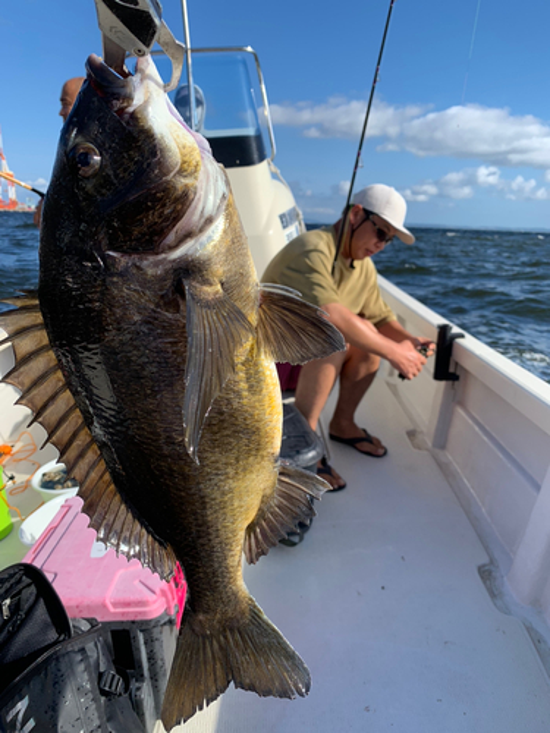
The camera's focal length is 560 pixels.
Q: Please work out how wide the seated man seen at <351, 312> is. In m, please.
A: 0.61 m.
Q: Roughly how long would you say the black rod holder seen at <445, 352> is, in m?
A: 0.21 m.
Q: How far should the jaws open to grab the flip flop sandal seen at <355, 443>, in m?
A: 0.09 m.
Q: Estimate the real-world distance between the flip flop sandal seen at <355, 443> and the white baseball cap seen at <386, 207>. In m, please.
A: 0.85 m.
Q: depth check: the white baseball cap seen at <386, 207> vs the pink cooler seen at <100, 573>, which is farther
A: The white baseball cap.
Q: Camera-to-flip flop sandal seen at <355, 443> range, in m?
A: 2.10 m.
